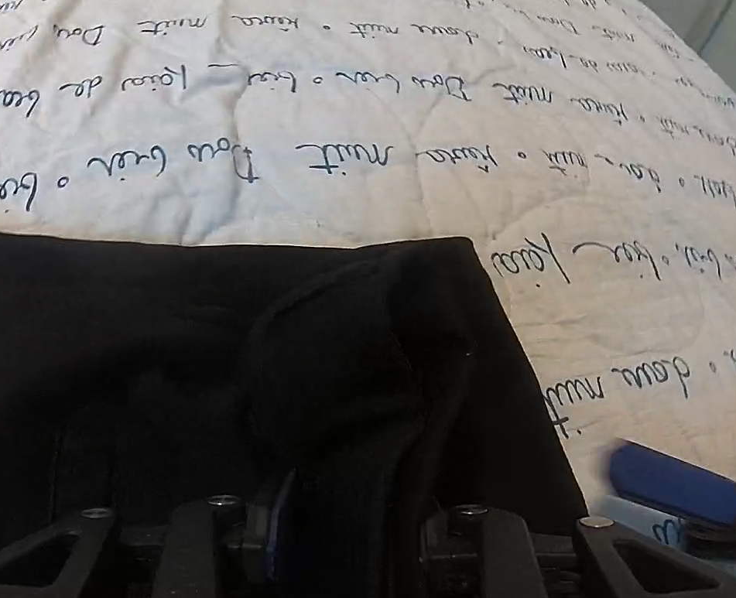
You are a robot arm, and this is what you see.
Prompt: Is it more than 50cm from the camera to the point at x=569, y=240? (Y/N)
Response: N

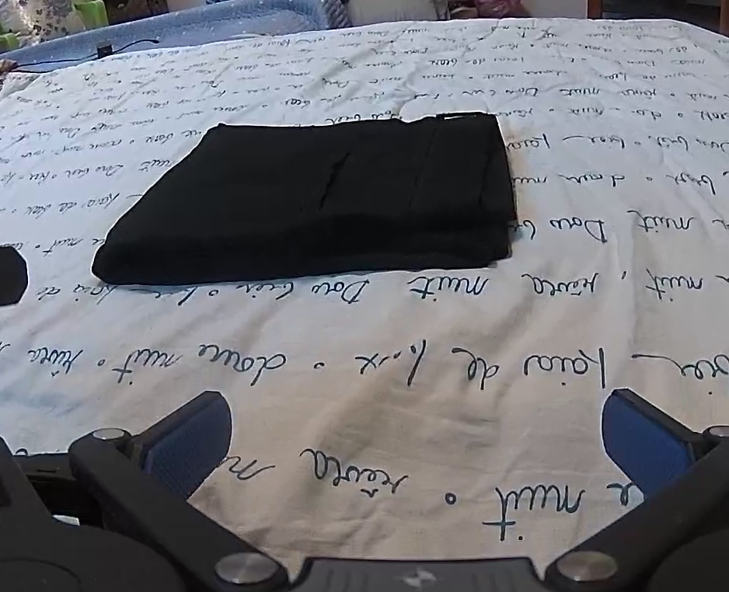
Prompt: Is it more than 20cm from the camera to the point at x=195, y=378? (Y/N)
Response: Y

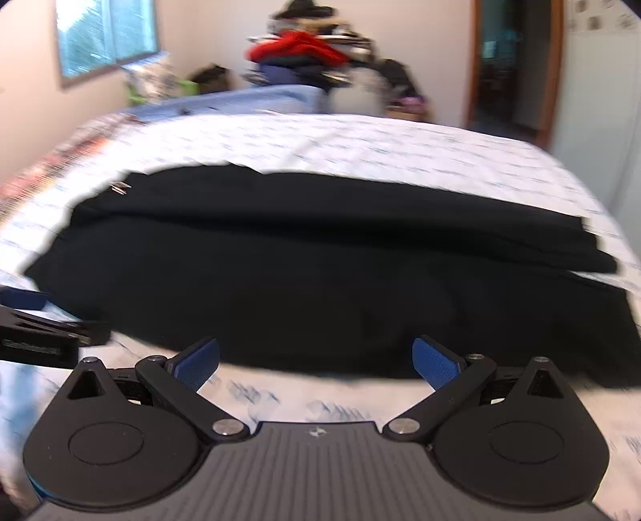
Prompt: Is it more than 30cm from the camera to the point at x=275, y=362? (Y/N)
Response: N

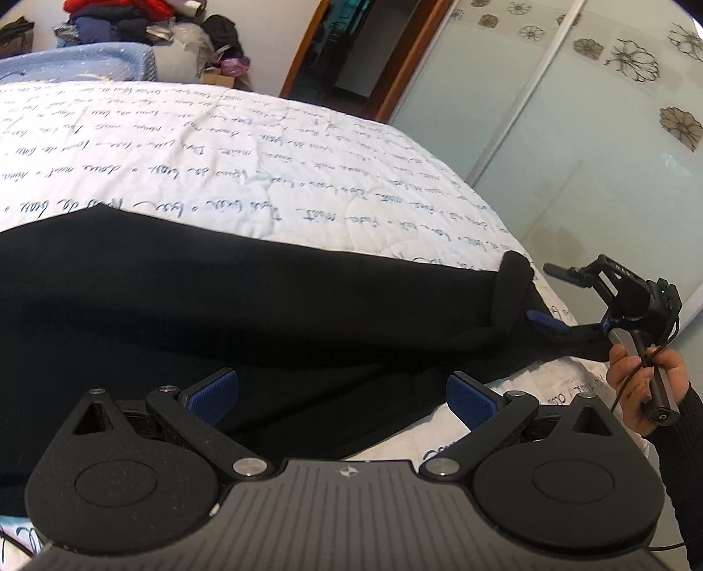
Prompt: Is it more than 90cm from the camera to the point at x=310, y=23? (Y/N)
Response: Y

